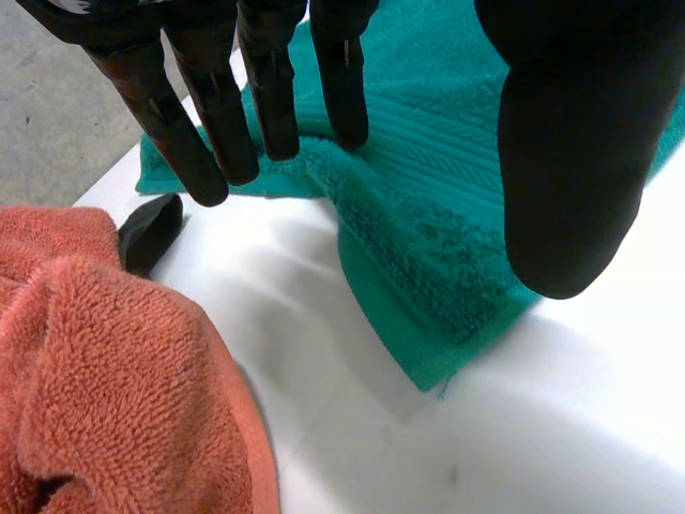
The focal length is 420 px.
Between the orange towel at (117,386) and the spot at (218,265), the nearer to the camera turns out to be the orange towel at (117,386).
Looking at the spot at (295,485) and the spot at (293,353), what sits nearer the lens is the spot at (295,485).
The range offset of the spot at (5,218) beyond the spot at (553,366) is 90 mm.
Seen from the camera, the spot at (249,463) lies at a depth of 144 mm.
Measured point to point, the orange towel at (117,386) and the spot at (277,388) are 63 mm apart.
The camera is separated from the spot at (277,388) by 171 mm.
